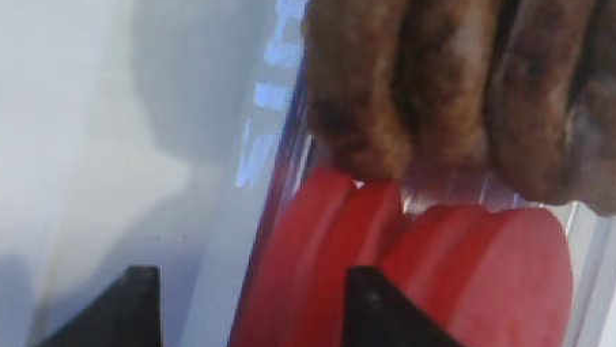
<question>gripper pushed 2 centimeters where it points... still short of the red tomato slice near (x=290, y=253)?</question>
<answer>no</answer>
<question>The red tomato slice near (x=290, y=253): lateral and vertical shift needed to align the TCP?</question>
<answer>Shift 0.7 centimeters to the right and 0.8 centimeters up.</answer>
